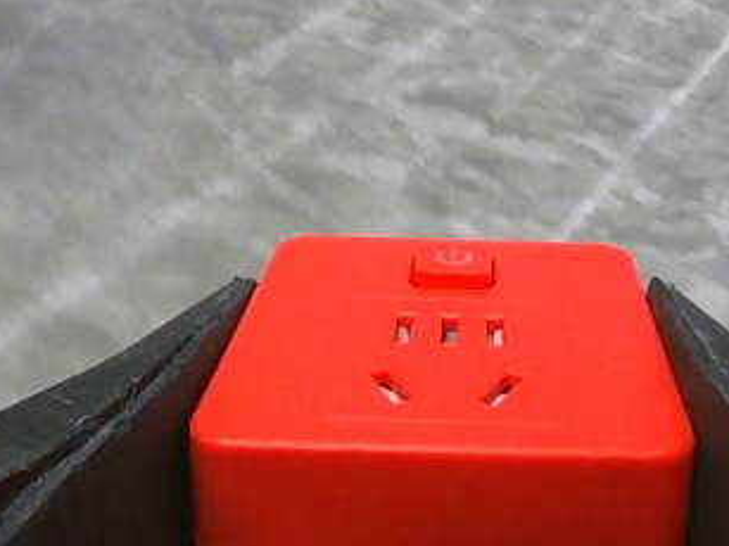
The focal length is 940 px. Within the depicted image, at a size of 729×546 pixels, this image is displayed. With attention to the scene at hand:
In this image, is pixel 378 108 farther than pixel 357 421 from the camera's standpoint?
Yes

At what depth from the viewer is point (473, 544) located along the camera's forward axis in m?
0.109

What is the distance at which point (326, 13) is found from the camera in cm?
30.1

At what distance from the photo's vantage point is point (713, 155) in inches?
11.74

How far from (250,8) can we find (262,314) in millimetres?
187

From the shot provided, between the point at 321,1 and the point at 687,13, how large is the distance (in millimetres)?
142

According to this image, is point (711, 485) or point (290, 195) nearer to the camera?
point (711, 485)

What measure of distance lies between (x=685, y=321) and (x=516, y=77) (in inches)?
7.54

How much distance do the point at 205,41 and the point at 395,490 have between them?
0.205 metres

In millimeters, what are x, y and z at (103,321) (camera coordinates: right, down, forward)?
(-60, 11, 229)

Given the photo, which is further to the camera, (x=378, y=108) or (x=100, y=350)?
(x=378, y=108)

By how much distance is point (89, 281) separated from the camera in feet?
0.767

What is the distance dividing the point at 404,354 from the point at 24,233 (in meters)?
0.145

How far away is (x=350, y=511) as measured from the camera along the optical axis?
111 mm

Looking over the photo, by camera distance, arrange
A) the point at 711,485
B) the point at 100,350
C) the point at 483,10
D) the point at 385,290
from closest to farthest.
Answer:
the point at 711,485 < the point at 385,290 < the point at 100,350 < the point at 483,10

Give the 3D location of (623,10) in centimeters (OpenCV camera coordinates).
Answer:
(9.5, -9.7, 33.1)

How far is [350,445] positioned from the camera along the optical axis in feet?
0.365

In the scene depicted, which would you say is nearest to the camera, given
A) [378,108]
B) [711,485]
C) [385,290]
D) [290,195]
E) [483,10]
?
[711,485]

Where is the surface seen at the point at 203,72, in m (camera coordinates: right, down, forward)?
(-0.047, -0.059, 0.278)

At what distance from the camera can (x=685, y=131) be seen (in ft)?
0.992

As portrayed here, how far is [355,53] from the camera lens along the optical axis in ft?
0.961

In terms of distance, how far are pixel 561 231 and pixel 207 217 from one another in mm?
99

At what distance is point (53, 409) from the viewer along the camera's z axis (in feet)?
0.339
